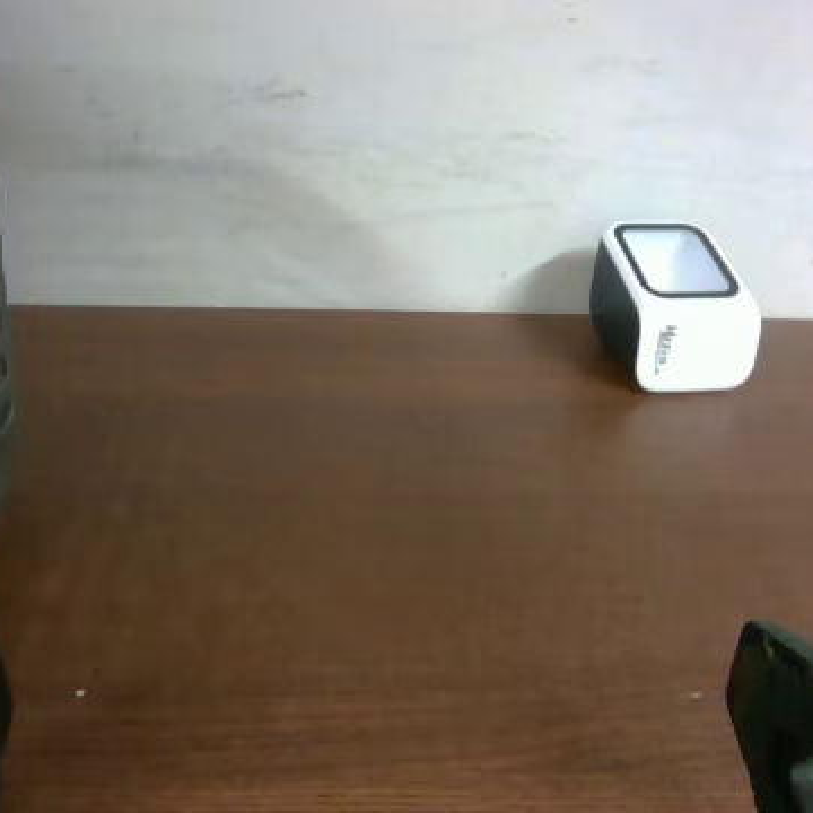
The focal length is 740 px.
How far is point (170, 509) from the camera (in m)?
0.395
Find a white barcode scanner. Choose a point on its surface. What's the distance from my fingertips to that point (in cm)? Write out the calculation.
Where the fingertips would meet: at (366, 668), depth ≈ 9.5 cm
White barcode scanner: at (678, 306), depth ≈ 50.1 cm
Ahead = object depth − fingertip depth = 50.1 − 9.5 = 40.6 cm
Right of the fingertips ≈ 20.9 cm
Down from the fingertips ≈ -10.4 cm
Total distance = √(ahead² + right² + down²) = √(40.6² + 20.9² + (-10.4)²) = 46.8 cm
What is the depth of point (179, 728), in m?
0.282
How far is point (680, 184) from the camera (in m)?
0.589
